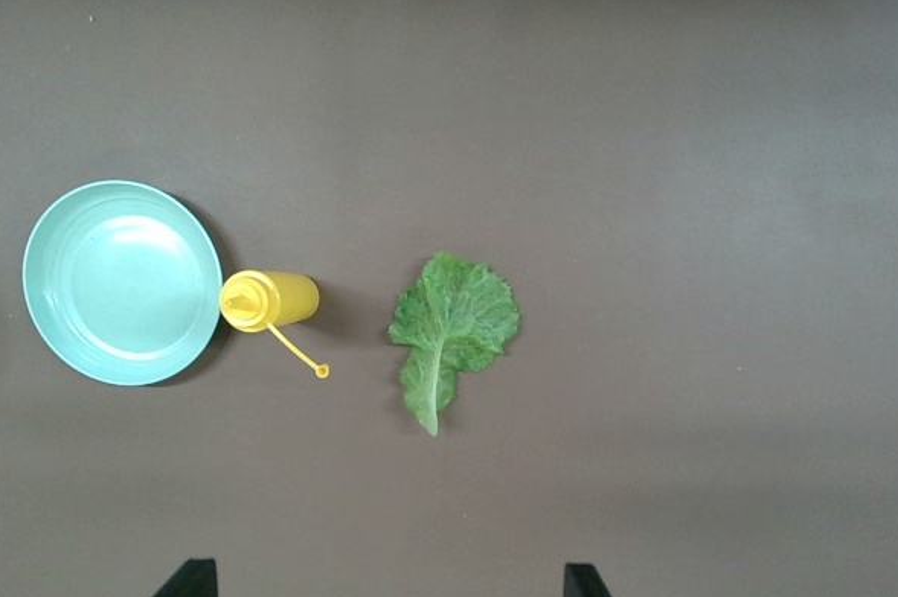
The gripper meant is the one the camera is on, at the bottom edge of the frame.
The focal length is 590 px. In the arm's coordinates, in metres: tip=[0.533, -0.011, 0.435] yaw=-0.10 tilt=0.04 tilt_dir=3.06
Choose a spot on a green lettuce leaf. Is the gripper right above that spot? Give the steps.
Green lettuce leaf: pixel (452, 320)
Going straight down, the gripper lands at: (438, 373)
Error right in the image ≈ 0.014 m
Error up in the image ≈ 0.052 m
Image right, in the arm's axes = (cos(yaw), sin(yaw)) = (cos(-0.10), sin(-0.10)) = (0.995, -0.100)
Image up, in the arm's axes = (-sin(yaw), cos(yaw)) = (0.100, 0.995)
Move = error right × image right + error up × image up = 0.014 × (0.995, -0.100) + 0.052 × (0.100, 0.995) = (0.019, 0.050) m
New position = tip + move = (0.533, -0.011) + (0.019, 0.050) = (0.552, 0.039) m
Length of the move = √(0.019² + 0.050²) = 0.053 m
Lined up (within 0.02 m)? 0.053 ≥ 0.02, so no
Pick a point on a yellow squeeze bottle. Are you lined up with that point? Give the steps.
Yellow squeeze bottle: pixel (270, 300)
Going straight down, the gripper lands at: (438, 373)
Error right in the image ≈ -0.121 m
Error up in the image ≈ 0.074 m
Image right, in the arm's axes = (cos(yaw), sin(yaw)) = (cos(-0.10), sin(-0.10)) = (0.995, -0.100)
Image up, in the arm's axes = (-sin(yaw), cos(yaw)) = (0.100, 0.995)
Move = error right × image right + error up × image up = -0.121 × (0.995, -0.100) + 0.074 × (0.100, 0.995) = (-0.113, 0.086) m
New position = tip + move = (0.533, -0.011) + (-0.113, 0.086) = (0.420, 0.075) m
Length of the move = √((-0.113)² + 0.086²) = 0.142 m
Lined up (within 0.02 m)? 0.142 ≥ 0.02, so no
